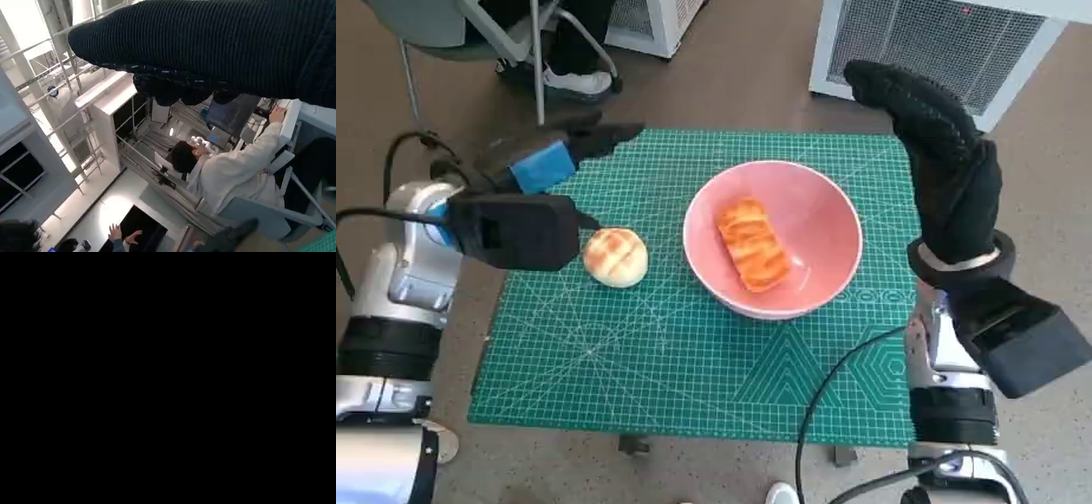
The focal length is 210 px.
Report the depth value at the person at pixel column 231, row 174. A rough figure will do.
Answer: Approximately 101 centimeters.
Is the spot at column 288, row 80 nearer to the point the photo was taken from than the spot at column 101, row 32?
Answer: Yes.
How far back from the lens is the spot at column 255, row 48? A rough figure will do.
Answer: Approximately 6 centimeters.
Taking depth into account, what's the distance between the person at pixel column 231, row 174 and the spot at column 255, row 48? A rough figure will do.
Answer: Approximately 102 centimeters.
